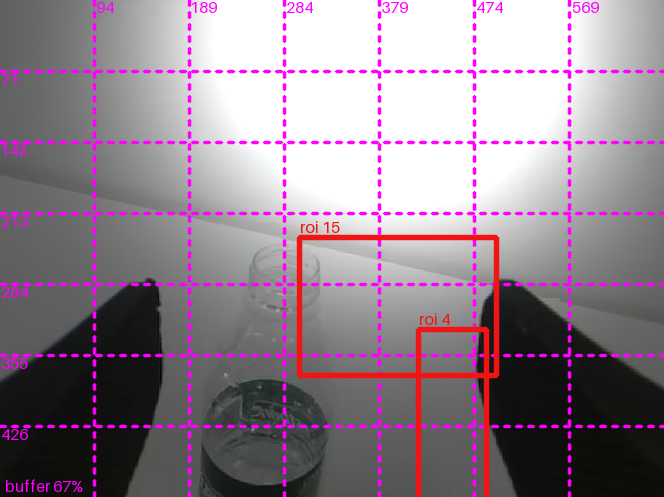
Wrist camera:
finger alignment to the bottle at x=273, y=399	left: 1.7 centimetres, down: 11.9 centimetres
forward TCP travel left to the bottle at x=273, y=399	9.7 centimetres
